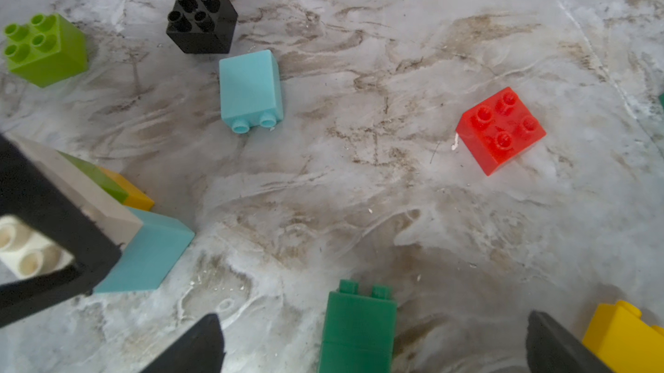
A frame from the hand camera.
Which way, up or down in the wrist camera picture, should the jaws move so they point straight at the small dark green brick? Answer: Down
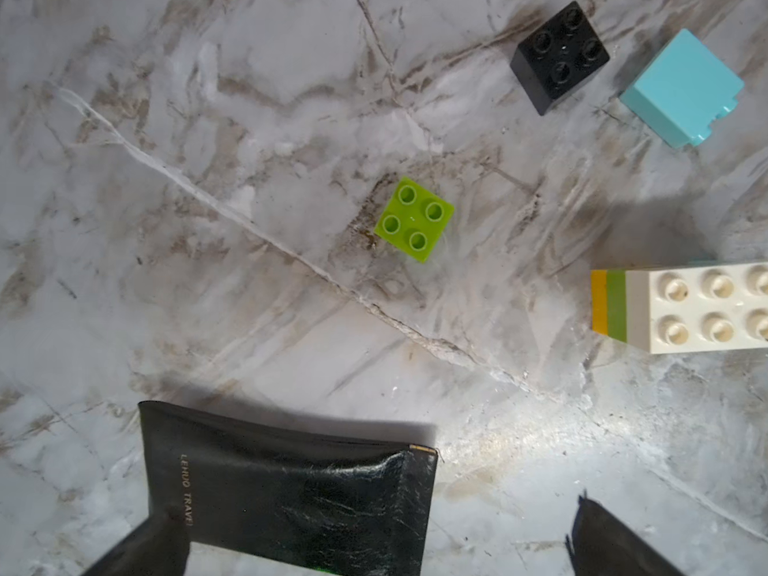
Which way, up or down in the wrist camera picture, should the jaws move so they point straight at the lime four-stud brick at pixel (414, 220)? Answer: Up
